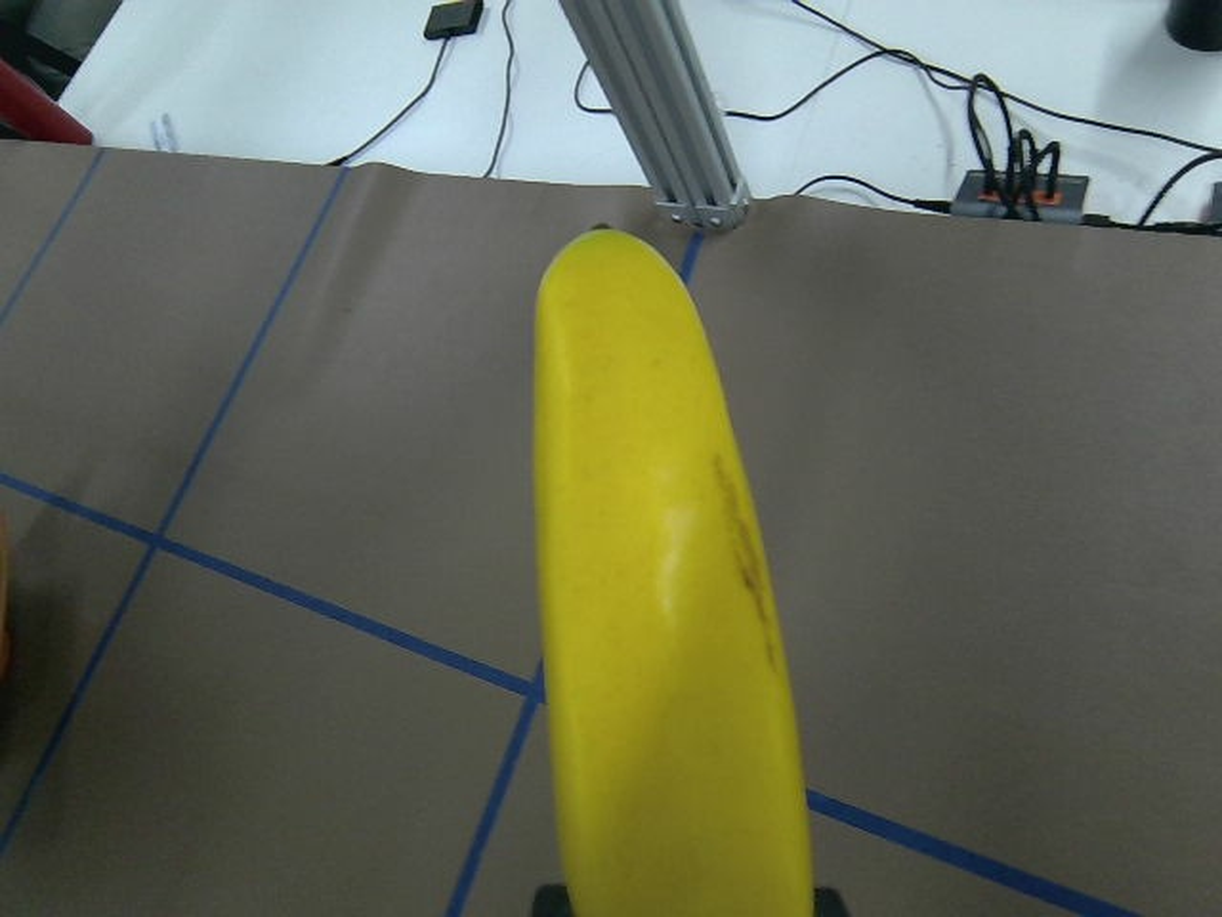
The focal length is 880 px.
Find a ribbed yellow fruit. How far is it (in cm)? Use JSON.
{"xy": [676, 763], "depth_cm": 12.3}
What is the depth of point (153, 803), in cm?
65.1
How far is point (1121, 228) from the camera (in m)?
0.589
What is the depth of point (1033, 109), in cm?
70.6
